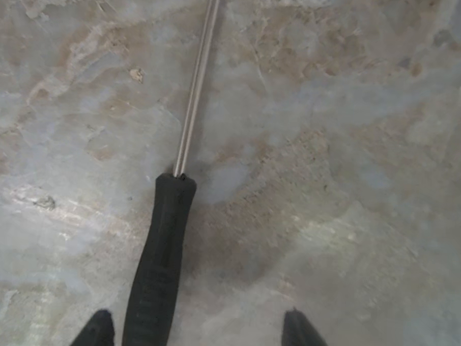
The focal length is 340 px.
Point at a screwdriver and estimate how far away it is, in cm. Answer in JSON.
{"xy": [150, 307], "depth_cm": 12.6}
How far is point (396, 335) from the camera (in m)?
0.134
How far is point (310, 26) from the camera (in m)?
0.125
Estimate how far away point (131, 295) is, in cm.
12.9
